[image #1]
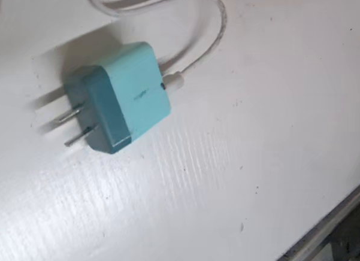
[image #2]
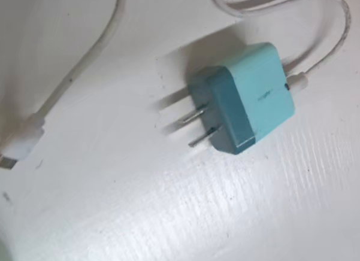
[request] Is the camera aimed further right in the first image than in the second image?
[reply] yes
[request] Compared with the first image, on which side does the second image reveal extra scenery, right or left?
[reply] left
